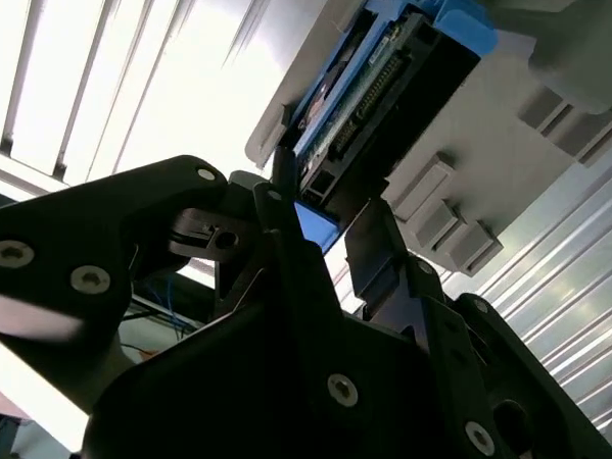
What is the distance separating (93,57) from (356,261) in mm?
232

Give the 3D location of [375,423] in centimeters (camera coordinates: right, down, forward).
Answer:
(1.2, 3.3, 6.9)

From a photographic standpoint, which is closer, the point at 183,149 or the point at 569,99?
the point at 569,99

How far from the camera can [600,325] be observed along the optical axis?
38.8cm

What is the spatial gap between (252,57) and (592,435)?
250 mm

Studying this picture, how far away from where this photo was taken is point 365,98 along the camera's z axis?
12.6cm

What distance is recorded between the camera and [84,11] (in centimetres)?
24.4

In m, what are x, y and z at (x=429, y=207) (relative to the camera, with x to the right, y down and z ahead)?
(0.092, -0.016, 0.303)

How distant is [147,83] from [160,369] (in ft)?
0.828

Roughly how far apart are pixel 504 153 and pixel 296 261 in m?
0.251

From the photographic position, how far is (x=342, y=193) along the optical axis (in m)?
0.140

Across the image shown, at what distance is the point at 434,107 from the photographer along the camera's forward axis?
12.4 centimetres

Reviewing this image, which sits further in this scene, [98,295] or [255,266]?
[255,266]

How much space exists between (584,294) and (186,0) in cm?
40.0

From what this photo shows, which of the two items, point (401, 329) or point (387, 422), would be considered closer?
point (387, 422)

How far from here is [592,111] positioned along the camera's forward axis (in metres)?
0.137

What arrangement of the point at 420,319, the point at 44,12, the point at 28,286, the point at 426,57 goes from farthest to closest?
the point at 44,12 → the point at 426,57 → the point at 420,319 → the point at 28,286

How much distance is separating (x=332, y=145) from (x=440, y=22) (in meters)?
0.047

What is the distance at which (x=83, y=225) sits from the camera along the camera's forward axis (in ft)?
0.249

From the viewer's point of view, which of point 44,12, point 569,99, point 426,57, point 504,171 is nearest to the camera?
point 426,57

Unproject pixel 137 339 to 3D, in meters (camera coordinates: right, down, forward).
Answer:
(-0.572, 0.373, 1.360)

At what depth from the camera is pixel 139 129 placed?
0.285 m

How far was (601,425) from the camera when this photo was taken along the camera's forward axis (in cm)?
46.4
